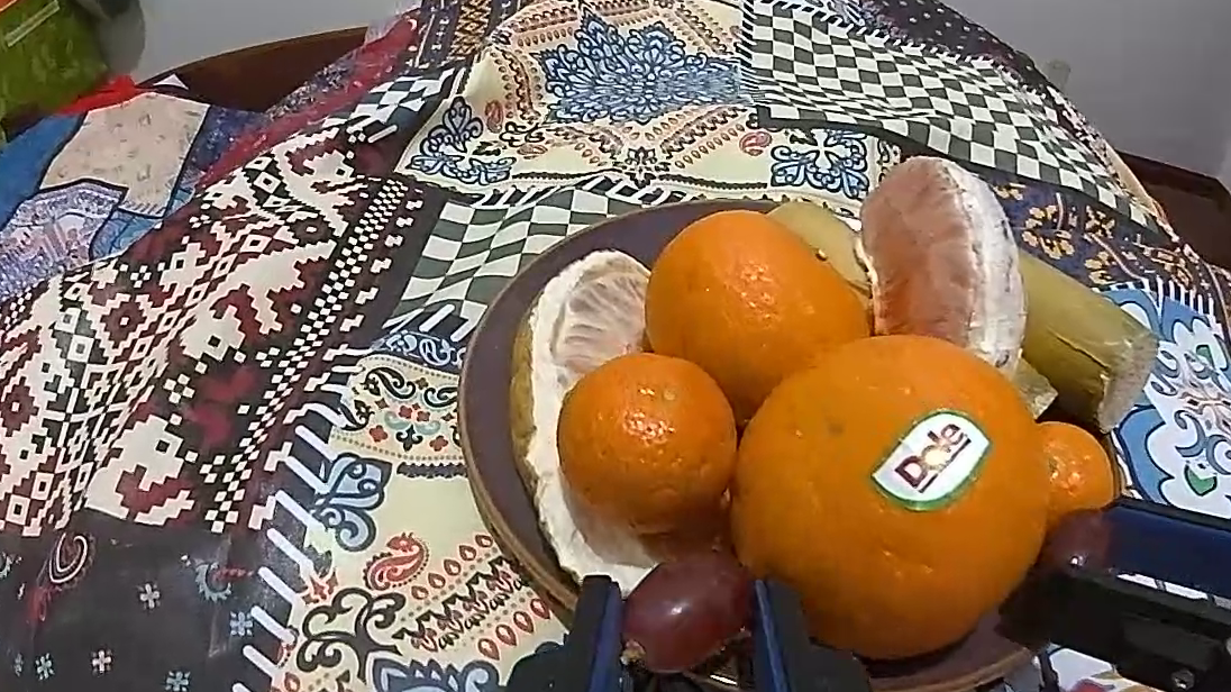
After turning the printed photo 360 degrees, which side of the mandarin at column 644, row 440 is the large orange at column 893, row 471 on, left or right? right
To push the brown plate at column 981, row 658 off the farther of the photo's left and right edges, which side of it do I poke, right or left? right
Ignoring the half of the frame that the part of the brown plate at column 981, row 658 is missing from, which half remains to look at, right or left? right
